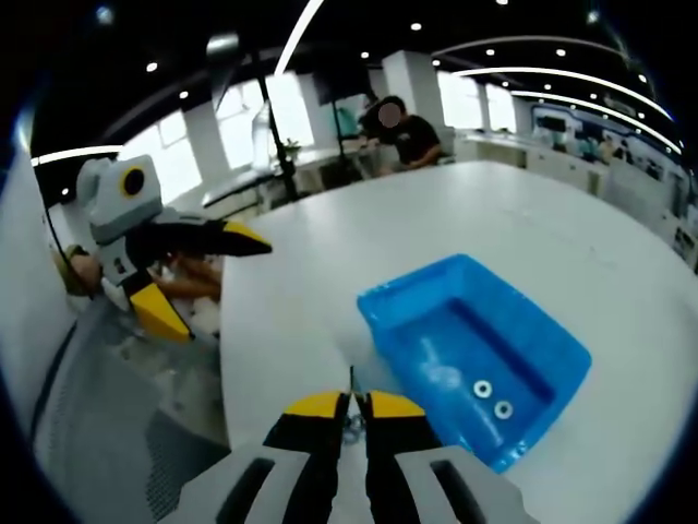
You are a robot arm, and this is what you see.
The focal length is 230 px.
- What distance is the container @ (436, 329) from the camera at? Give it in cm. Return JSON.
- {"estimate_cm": 21.2}
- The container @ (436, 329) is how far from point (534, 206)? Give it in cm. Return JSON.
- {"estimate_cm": 47.4}
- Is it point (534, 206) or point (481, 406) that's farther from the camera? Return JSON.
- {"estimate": "point (534, 206)"}
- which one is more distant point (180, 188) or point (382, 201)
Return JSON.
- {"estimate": "point (180, 188)"}
